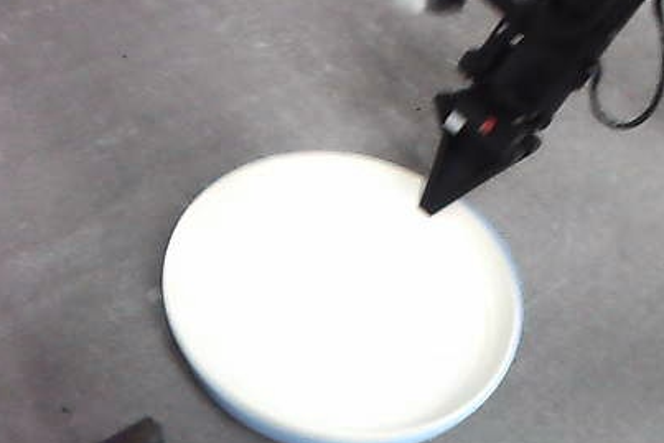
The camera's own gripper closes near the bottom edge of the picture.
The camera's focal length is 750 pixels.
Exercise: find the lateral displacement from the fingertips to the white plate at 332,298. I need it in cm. left: 7.0 cm
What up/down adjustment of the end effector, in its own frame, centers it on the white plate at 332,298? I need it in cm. down: 11.6 cm
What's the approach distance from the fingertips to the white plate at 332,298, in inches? ~12.6 in
